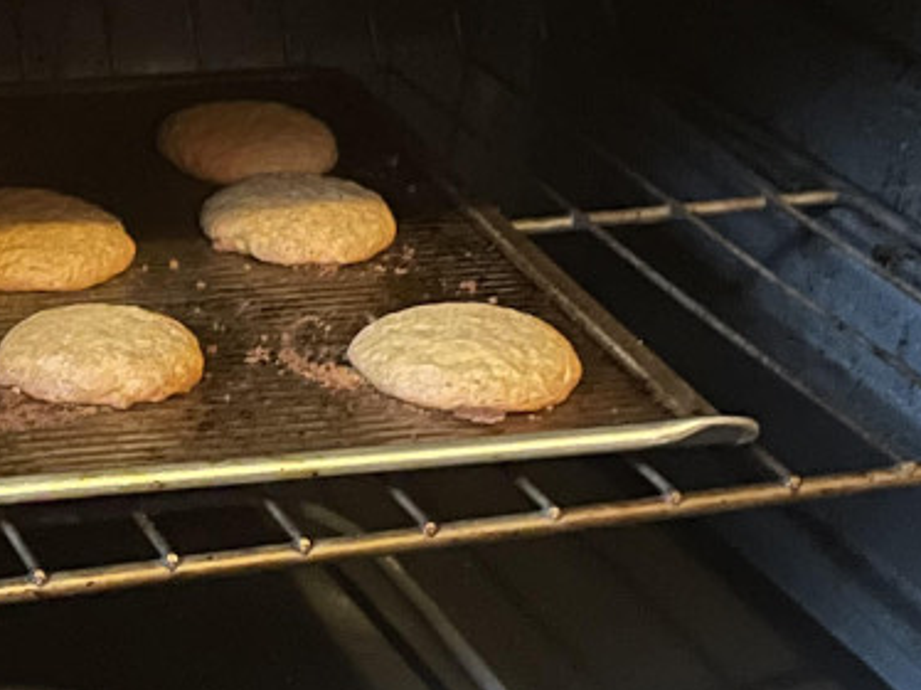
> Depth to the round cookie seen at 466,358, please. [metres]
0.90
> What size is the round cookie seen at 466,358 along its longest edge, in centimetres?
7
